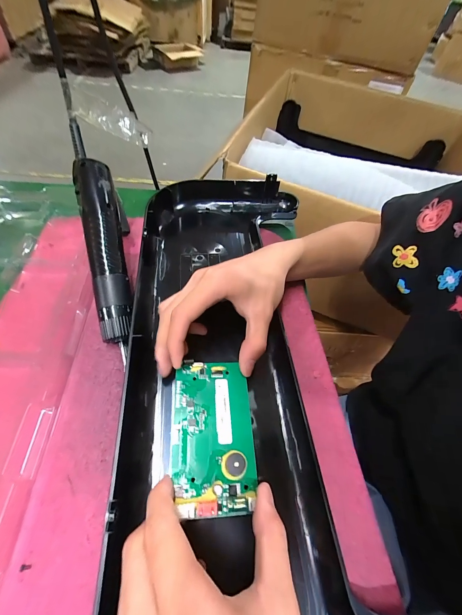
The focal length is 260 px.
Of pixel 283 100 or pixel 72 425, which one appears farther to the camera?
pixel 283 100

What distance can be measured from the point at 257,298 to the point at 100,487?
0.190 m

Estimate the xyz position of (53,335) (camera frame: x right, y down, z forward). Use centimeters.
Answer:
(-17.7, 2.8, 26.4)

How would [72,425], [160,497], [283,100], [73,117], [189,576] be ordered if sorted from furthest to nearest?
[283,100] > [73,117] > [72,425] > [160,497] > [189,576]

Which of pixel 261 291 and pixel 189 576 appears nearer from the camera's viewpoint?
pixel 189 576

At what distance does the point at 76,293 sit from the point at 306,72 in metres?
0.918

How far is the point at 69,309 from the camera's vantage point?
10.93 inches

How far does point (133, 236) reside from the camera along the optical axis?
1.169 feet

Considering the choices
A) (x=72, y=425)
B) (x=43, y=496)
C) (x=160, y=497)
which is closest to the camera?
(x=160, y=497)

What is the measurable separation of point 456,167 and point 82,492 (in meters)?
1.080

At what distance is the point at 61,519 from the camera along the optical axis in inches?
7.34

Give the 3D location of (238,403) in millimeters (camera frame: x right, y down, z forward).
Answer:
(6, 80, 218)

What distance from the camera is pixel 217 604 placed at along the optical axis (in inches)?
4.39

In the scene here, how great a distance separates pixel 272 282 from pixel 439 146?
875 millimetres

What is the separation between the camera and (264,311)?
0.234 m

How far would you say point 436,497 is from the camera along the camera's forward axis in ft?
0.890

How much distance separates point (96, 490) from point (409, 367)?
33.5 cm

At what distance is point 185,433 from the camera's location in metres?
0.198

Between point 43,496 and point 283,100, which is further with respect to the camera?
point 283,100

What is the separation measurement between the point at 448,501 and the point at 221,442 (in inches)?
9.92

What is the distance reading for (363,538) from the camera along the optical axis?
19.2 centimetres

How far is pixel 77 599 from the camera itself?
166mm

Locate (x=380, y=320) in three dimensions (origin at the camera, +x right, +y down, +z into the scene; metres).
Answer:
(0.330, 0.028, 0.583)
